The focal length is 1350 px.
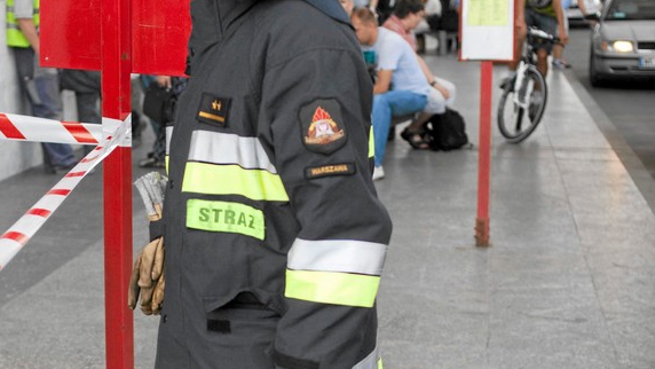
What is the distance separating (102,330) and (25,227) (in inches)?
123

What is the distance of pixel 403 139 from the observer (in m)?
13.3

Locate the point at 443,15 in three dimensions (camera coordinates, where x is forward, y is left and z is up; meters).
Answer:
(28.78, -2.43, 3.54)

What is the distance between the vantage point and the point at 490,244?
28.5ft

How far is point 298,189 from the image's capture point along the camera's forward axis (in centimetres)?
263

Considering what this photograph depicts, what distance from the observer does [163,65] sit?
4.29 meters

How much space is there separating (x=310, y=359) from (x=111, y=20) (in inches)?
76.4

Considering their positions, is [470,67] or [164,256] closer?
[164,256]

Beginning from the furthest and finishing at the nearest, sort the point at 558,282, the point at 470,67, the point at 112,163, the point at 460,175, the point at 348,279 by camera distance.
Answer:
the point at 470,67, the point at 460,175, the point at 558,282, the point at 112,163, the point at 348,279

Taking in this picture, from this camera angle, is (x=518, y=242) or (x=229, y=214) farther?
(x=518, y=242)

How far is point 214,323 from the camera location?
2.76 metres

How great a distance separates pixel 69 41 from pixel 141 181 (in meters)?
1.20

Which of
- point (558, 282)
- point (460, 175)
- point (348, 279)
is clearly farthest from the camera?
point (460, 175)

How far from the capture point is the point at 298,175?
2618 millimetres

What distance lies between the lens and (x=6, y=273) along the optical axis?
306 inches

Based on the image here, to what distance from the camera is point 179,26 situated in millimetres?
4283

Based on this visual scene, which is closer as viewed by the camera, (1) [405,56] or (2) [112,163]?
(2) [112,163]

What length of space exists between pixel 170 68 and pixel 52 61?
430 millimetres

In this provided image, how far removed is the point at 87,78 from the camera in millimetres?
11797

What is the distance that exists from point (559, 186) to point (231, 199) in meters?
8.61

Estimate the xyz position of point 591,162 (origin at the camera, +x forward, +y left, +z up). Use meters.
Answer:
(12.54, -2.40, 0.20)

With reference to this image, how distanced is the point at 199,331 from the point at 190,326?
0.10 ft

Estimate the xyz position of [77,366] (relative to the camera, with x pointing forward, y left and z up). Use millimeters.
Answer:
(5930, 1110, -805)
